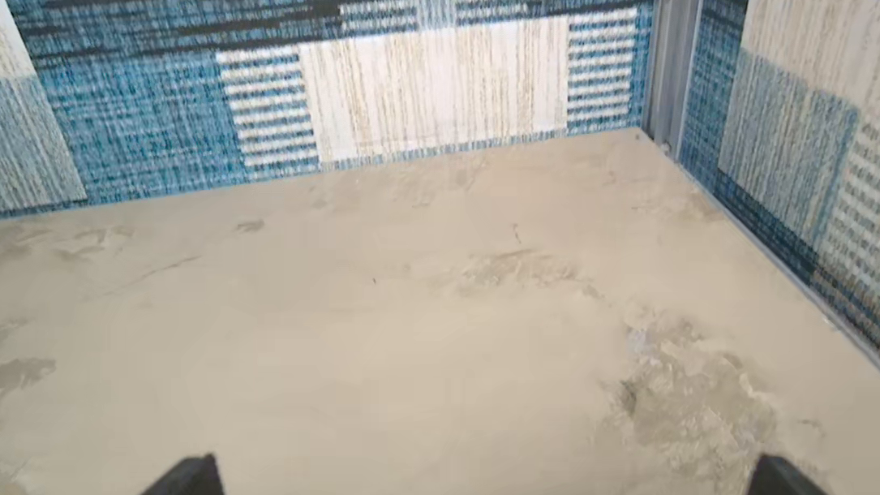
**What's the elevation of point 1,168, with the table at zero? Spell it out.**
one inch

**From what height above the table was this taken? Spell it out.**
ten inches

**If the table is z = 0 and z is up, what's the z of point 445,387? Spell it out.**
zero inches

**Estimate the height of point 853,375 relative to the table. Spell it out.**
zero inches

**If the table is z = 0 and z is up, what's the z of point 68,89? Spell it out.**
three inches

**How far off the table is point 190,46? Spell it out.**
four inches

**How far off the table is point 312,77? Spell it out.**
three inches

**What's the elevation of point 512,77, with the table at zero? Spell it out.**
two inches

